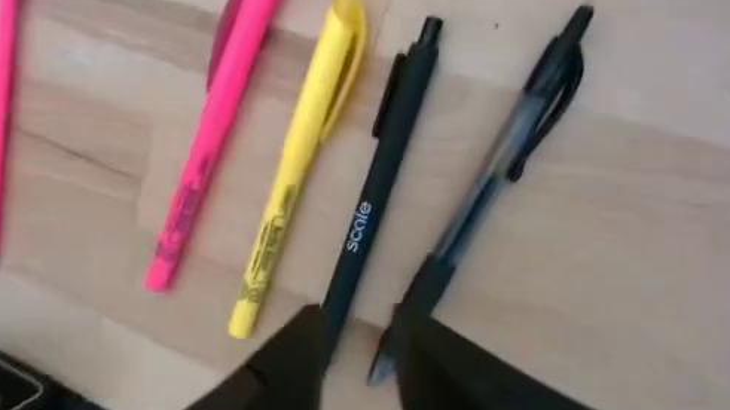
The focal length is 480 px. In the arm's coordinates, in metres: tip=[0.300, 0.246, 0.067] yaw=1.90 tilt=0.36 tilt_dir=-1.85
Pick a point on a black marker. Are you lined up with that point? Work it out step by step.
Black marker: at (412, 72)
Where the gripper would land: (397, 261)
Offset right in the image ≈ 0.004 m
Offset up in the image ≈ 0.066 m
Image right, in the arm's axes = (cos(yaw), sin(yaw)) = (cos(1.90), sin(1.90)) = (-0.323, 0.946)
Image up, in the arm's axes = (-sin(yaw), cos(yaw)) = (-0.946, -0.323)
Move = offset right · image right + offset up · image up = 0.004 · (-0.323, 0.946) + 0.066 · (-0.946, -0.323) = (-0.064, -0.018) m
New position = tip + move = (0.300, 0.246) + (-0.064, -0.018) = (0.236, 0.228) m
Length of the move = √((-0.064)² + (-0.018)²) = 0.066 m
Lined up (within 0.02 m)? 0.066 ≥ 0.02, so no
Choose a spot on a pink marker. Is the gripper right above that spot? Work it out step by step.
Pink marker: at (186, 199)
Where the gripper would land: (397, 261)
Offset right in the image ≈ -0.083 m
Offset up in the image ≈ 0.022 m
Image right, in the arm's axes = (cos(yaw), sin(yaw)) = (cos(1.90), sin(1.90)) = (-0.323, 0.946)
Image up, in the arm's axes = (-sin(yaw), cos(yaw)) = (-0.946, -0.323)
Move = offset right · image right + offset up · image up = -0.083 · (-0.323, 0.946) + 0.022 · (-0.946, -0.323) = (0.006, -0.086) m
New position = tip + move = (0.300, 0.246) + (0.006, -0.086) = (0.306, 0.160) m
Length of the move = √(0.006² + (-0.086)²) = 0.086 m
Lined up (within 0.02 m)? 0.086 ≥ 0.02, so no
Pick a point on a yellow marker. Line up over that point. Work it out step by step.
Yellow marker: at (339, 51)
Where the gripper would land: (397, 261)
Offset right in the image ≈ -0.021 m
Offset up in the image ≈ 0.075 m
Image right, in the arm's axes = (cos(yaw), sin(yaw)) = (cos(1.90), sin(1.90)) = (-0.323, 0.946)
Image up, in the arm's axes = (-sin(yaw), cos(yaw)) = (-0.946, -0.323)
Move = offset right · image right + offset up · image up = -0.021 · (-0.323, 0.946) + 0.075 · (-0.946, -0.323) = (-0.064, -0.044) m
New position = tip + move = (0.300, 0.246) + (-0.064, -0.044) = (0.236, 0.202) m
Length of the move = √((-0.064)² + (-0.044)²) = 0.078 m
Lined up before moving (within 0.02 m)? 0.078 ≥ 0.02, so no
